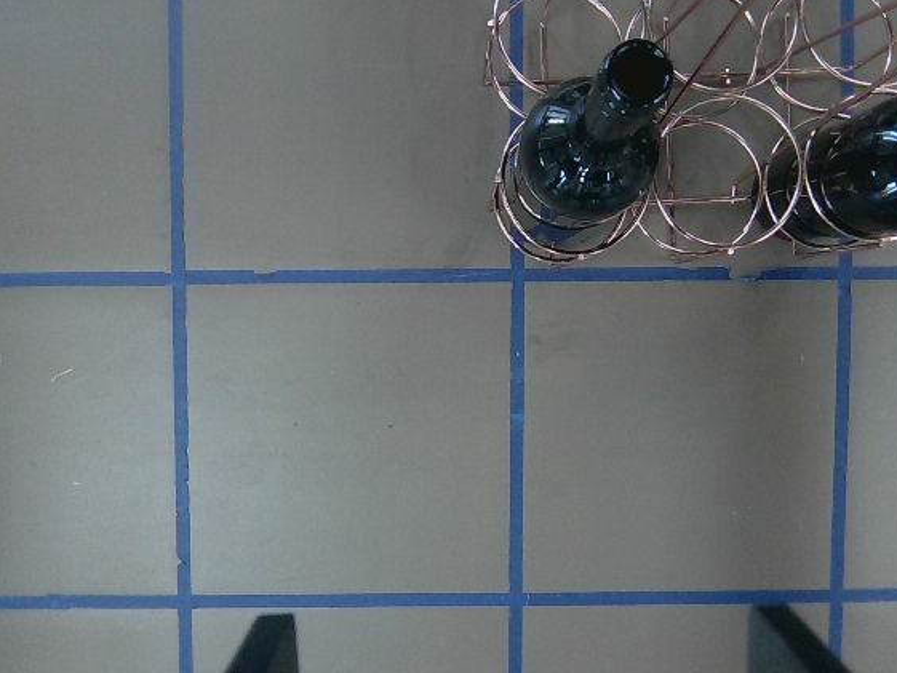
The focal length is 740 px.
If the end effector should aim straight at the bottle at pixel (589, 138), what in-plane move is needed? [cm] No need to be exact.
5 cm right; 14 cm up
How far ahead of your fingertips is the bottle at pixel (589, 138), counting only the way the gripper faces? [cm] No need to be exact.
about 20 cm
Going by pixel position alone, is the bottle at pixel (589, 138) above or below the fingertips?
above
